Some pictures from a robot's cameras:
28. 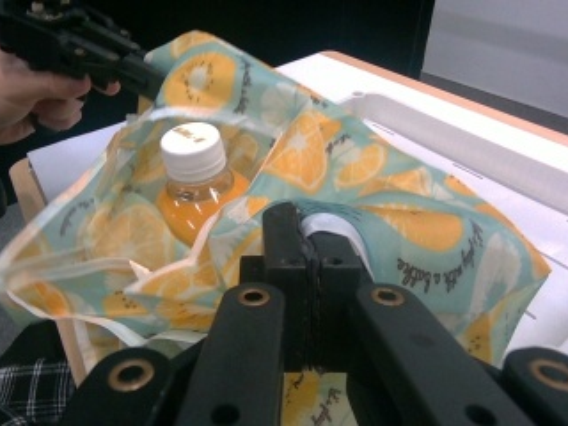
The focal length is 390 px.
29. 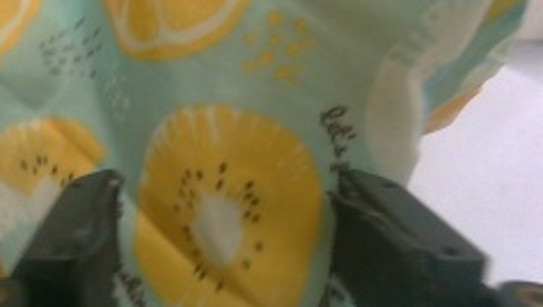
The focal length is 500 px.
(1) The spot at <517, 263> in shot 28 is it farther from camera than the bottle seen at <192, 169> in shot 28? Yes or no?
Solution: no
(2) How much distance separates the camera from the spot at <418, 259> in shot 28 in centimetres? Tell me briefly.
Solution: About 12.8 centimeters.
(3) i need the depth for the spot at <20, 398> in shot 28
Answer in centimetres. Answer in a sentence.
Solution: I'd say 35.4 centimeters.
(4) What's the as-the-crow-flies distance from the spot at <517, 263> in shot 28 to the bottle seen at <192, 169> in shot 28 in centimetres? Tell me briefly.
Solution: ~13.6 centimeters
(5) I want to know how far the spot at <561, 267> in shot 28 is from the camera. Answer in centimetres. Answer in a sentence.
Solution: The depth is 32.3 centimeters.
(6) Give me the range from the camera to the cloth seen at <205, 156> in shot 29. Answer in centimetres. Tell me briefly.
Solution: Roughly 10.0 centimeters.
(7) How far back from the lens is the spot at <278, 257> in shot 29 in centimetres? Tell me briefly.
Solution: Estimated at 9.1 centimeters.
